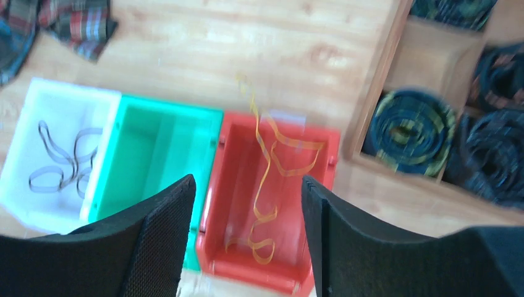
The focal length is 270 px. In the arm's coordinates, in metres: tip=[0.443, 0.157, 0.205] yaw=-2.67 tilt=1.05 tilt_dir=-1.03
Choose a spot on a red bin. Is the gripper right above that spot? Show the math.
Red bin: pixel (284, 275)
Where the gripper would land: (273, 189)
Gap right in the picture ~ 0.014 m
Gap up in the picture ~ -0.089 m
Picture right, in the arm's axes = (cos(yaw), sin(yaw)) = (cos(-2.67), sin(-2.67)) = (-0.891, -0.454)
Picture up, in the arm's axes = (-sin(yaw), cos(yaw)) = (0.454, -0.891)
Move = gap right * picture right + gap up * picture up = 0.014 * (-0.891, -0.454) + (-0.089) * (0.454, -0.891) = (-0.053, 0.073) m
Goal = tip + move = (0.443, 0.157) + (-0.053, 0.073) = (0.390, 0.230) m
Distance to move = sqrt((-0.053)**2 + 0.073**2) = 0.090 m
Lined up (within 0.02 m)? 0.090 >= 0.02, so no
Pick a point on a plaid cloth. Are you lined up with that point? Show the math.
Plaid cloth: pixel (408, 139)
Where the gripper would land: (273, 189)
Gap right in the picture ~ 0.144 m
Gap up in the picture ~ 0.050 m
Picture right, in the arm's axes = (cos(yaw), sin(yaw)) = (cos(-2.67), sin(-2.67)) = (-0.891, -0.454)
Picture up, in the arm's axes = (-sin(yaw), cos(yaw)) = (0.454, -0.891)
Move = gap right * picture right + gap up * picture up = 0.144 * (-0.891, -0.454) + 0.050 * (0.454, -0.891) = (-0.106, -0.110) m
Goal = tip + move = (0.443, 0.157) + (-0.106, -0.110) = (0.337, 0.047) m
Distance to move = sqrt((-0.106)**2 + (-0.110)**2) = 0.153 m
Lined up (within 0.02 m)? 0.153 >= 0.02, so no
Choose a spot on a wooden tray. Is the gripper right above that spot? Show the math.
Wooden tray: pixel (439, 51)
Where the gripper would land: (273, 189)
Gap right in the picture ~ 0.207 m
Gap up in the picture ~ 0.168 m
Picture right, in the arm's axes = (cos(yaw), sin(yaw)) = (cos(-2.67), sin(-2.67)) = (-0.891, -0.454)
Picture up, in the arm's axes = (-sin(yaw), cos(yaw)) = (0.454, -0.891)
Move = gap right * picture right + gap up * picture up = 0.207 * (-0.891, -0.454) + 0.168 * (0.454, -0.891) = (-0.108, -0.244) m
Goal = tip + move = (0.443, 0.157) + (-0.108, -0.244) = (0.335, -0.087) m
Distance to move = sqrt((-0.108)**2 + (-0.244)**2) = 0.267 m
Lined up (within 0.02 m)? 0.267 >= 0.02, so no
